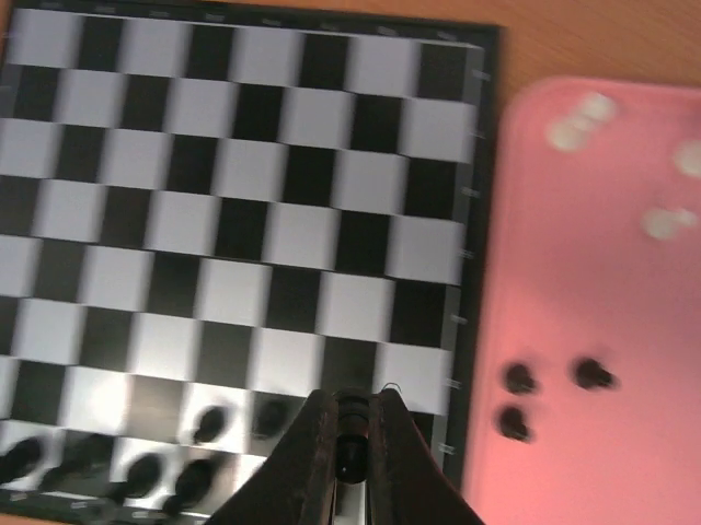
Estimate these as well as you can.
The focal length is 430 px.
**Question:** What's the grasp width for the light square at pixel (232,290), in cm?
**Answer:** Approximately 3.5cm.

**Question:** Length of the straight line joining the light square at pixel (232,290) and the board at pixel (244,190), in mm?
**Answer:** About 52mm.

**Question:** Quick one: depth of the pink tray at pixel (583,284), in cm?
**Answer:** I'd say 22.5cm.

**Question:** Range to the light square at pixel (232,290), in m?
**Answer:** Roughly 0.219m.

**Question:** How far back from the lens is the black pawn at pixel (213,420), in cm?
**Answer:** I'd say 21.3cm.

